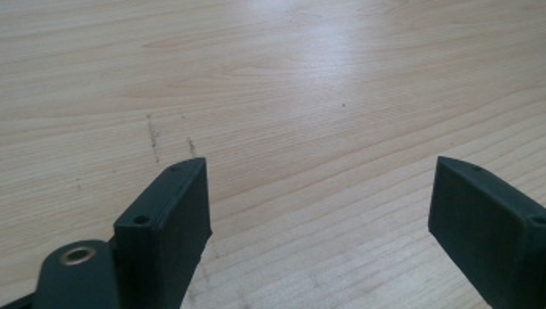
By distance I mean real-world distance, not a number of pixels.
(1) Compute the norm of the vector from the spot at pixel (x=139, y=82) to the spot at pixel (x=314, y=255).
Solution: I get 17.2cm.
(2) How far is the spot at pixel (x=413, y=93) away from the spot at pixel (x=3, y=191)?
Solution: It comes to 26.3cm.
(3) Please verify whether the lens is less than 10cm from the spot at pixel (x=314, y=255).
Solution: No.
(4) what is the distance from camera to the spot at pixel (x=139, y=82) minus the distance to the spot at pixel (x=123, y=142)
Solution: 3.6cm farther.
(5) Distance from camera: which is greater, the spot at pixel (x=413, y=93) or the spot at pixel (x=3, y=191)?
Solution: The spot at pixel (x=413, y=93) is farther.
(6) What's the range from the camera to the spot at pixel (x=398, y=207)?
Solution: 18.8cm, roughly.
